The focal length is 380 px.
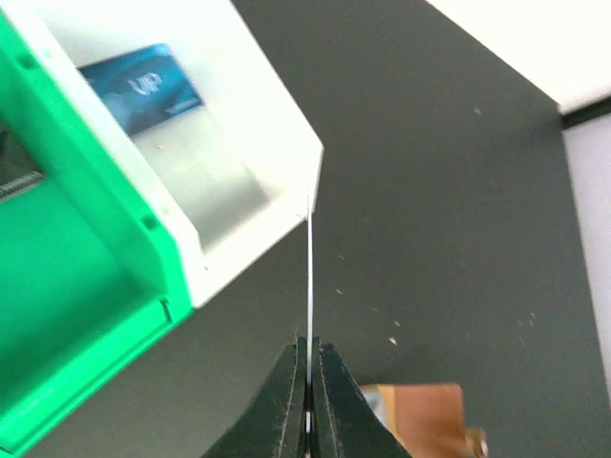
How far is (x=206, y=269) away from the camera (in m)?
0.22

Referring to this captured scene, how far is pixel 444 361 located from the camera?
15.71 inches

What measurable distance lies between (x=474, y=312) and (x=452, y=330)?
0.165ft

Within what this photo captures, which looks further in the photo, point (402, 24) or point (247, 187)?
point (402, 24)

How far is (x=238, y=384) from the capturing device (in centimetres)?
27.0

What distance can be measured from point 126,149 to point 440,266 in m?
0.35

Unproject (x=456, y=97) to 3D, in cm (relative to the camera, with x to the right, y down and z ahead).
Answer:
(21.6, -19.2, 53.4)

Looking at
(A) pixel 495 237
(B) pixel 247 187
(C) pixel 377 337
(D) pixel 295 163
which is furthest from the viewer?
(A) pixel 495 237

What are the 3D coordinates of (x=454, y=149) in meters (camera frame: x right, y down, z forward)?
(0.199, -0.111, 0.500)

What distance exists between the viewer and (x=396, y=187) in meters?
0.41

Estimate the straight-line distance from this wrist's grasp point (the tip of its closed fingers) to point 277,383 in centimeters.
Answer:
2.8

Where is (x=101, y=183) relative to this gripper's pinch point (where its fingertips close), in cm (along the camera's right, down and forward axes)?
(-9.8, -5.6, 8.2)

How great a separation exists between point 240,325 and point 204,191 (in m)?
0.10

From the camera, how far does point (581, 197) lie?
75.5 cm

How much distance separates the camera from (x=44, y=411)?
0.17 meters

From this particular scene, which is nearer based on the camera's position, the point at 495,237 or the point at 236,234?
the point at 236,234

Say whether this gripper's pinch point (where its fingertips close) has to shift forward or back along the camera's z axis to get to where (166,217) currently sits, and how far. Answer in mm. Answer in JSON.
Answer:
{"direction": "forward", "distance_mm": 88}

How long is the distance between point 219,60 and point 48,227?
0.15m

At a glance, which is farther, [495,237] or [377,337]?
[495,237]

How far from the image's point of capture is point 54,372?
0.18 metres

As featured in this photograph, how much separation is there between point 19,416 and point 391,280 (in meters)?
0.30

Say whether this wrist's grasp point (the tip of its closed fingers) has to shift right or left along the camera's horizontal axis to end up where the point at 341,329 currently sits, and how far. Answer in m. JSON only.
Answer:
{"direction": "right", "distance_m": 0.030}

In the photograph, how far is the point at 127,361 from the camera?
0.669ft

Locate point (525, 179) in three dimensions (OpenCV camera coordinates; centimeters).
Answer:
(35.3, -8.4, 59.9)

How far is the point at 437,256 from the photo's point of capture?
0.43m

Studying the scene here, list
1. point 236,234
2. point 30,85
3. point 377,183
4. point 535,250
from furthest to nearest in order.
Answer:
point 535,250 > point 377,183 > point 236,234 > point 30,85

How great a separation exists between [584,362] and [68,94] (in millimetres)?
735
